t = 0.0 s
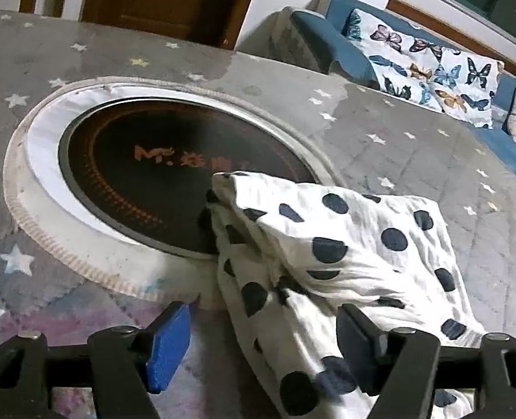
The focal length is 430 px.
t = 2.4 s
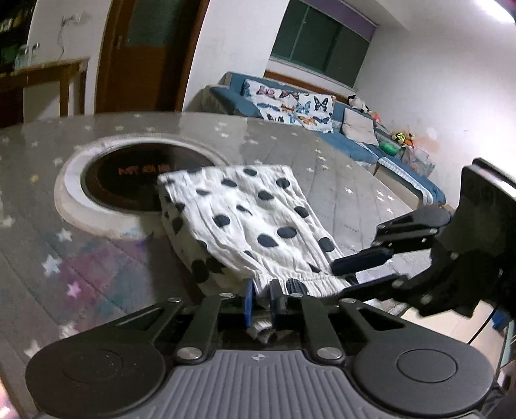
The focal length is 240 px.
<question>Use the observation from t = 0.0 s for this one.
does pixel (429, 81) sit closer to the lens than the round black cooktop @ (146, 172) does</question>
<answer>No.</answer>
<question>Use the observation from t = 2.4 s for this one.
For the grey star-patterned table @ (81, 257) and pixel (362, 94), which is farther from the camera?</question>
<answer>My answer is pixel (362, 94).</answer>
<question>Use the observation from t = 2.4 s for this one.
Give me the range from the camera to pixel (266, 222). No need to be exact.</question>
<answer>It's 267 mm away.</answer>
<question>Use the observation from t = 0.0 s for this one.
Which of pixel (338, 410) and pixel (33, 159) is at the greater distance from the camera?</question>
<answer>The farther one is pixel (33, 159).</answer>
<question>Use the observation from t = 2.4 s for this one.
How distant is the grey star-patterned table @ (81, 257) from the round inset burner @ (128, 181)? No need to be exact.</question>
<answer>Around 161 mm, point to point.</answer>
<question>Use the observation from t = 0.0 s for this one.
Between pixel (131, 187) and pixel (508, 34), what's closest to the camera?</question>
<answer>Pretty sure it's pixel (131, 187).</answer>
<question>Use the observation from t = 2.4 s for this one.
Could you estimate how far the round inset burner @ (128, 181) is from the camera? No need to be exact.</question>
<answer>Roughly 314 mm.</answer>
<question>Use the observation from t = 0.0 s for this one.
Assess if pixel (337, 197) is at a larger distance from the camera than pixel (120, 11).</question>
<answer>No.</answer>
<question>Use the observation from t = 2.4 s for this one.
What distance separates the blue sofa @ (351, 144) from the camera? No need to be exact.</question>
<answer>Depth: 2414 mm.</answer>
